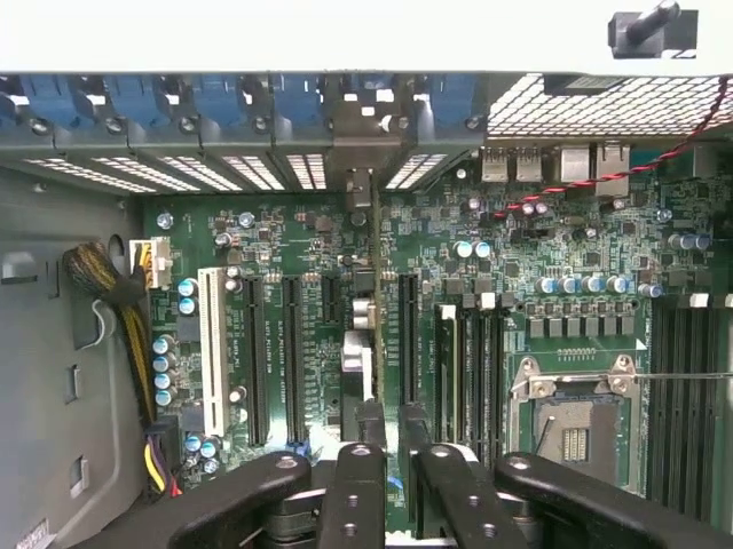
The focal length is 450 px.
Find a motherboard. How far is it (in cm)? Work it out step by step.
Pixel: (502, 319)
Endpoints: (154, 378), (666, 317)
Size in pixels = √((666 − 154)² + (378 − 317)²) = 516 px
Physical size ≈ 28.1 cm
Distance = focal length × physical size ÷ size in pixels = 450 × 28.1 ÷ 516 = 24.5 cm
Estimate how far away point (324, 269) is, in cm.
24.2
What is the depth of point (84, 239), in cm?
19.0
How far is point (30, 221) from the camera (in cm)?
15.7
